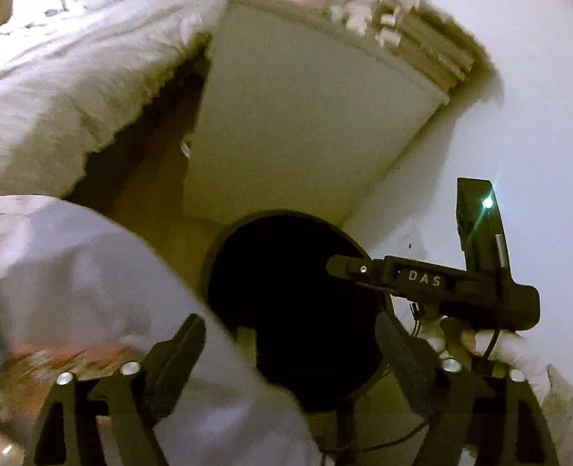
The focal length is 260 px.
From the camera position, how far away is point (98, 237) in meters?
0.165

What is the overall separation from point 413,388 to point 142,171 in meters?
1.060

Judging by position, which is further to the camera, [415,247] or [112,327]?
[415,247]

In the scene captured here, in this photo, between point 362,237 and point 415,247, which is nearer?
point 415,247

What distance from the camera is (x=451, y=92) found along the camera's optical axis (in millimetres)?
512

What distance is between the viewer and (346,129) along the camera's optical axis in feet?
2.006

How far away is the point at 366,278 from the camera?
18.0 cm

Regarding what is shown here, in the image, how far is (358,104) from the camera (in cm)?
55.0

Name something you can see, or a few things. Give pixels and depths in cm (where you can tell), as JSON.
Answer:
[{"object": "white quilt", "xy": [60, 87]}, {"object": "round black trash bin", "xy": [296, 304], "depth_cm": 48.5}, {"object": "grey-white cloth-covered mass", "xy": [109, 295], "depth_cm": 14.6}, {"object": "white cabinet", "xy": [296, 117], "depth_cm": 58.4}]

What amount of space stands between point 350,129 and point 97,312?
647mm

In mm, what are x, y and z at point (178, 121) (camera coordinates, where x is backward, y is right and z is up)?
(-1145, -556, 578)

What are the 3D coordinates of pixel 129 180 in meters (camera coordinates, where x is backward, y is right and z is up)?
(-0.828, -0.596, 0.209)

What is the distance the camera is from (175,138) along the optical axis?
1063 mm

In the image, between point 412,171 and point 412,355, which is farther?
point 412,171

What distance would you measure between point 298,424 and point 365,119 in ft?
2.102

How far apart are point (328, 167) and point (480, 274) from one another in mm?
637

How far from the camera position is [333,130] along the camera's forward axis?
2.016 ft

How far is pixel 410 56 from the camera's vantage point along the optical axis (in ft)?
1.443
